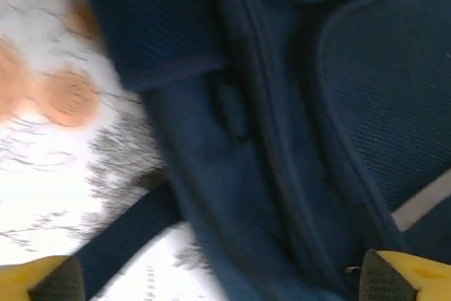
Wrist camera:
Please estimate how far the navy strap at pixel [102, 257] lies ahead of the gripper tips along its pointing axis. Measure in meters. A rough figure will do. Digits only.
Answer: 0.09
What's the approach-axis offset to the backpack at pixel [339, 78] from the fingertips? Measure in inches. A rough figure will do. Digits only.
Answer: 5
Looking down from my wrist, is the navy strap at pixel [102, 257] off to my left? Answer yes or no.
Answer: Yes.
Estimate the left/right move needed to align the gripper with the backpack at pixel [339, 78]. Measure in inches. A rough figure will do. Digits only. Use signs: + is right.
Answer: +2
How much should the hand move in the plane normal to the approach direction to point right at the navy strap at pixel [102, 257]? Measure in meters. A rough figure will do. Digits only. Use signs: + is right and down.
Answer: [-0.06, +0.08]
